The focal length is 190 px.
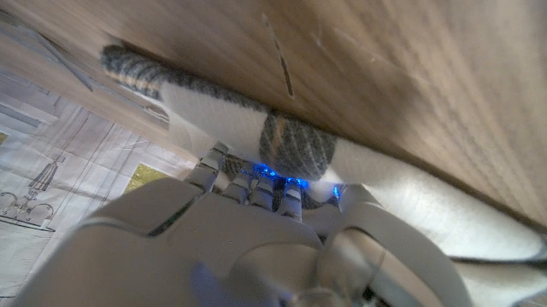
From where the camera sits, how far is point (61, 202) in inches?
16.10

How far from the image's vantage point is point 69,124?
1.362 ft
